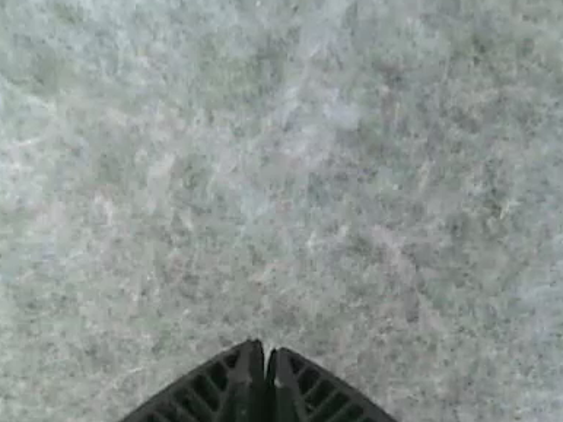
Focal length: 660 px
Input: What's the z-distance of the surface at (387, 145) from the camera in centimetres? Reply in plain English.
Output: 14.1 centimetres from the camera.
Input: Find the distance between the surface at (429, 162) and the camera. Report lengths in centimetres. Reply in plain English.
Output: It's 14.3 centimetres away.
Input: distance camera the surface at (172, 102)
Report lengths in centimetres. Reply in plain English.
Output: 13.4 centimetres or so.
